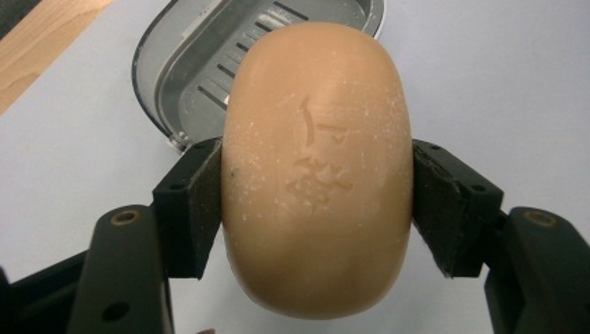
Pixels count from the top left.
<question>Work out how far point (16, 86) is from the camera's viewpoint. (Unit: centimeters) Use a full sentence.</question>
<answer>In camera coordinates, point (16, 86) has a depth of 22.1 centimeters.</answer>
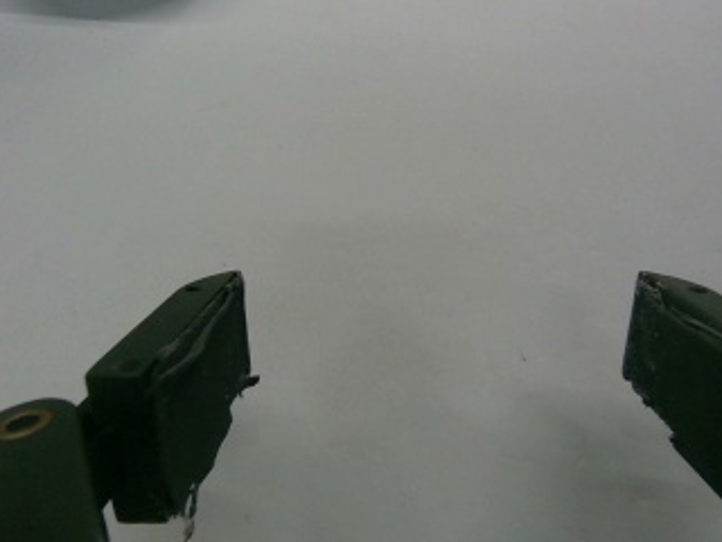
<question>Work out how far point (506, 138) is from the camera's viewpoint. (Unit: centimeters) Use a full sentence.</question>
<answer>In camera coordinates, point (506, 138) has a depth of 18.9 centimeters.</answer>
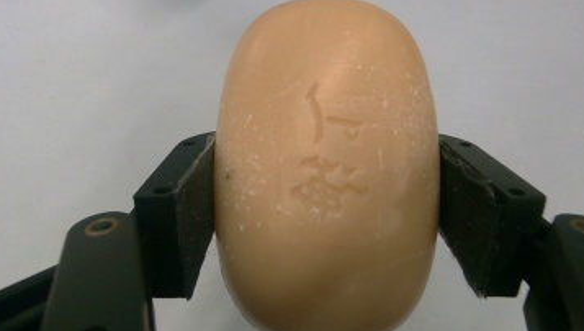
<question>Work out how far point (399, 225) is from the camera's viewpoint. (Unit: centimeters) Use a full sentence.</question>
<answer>In camera coordinates, point (399, 225) has a depth of 8.0 centimeters.</answer>
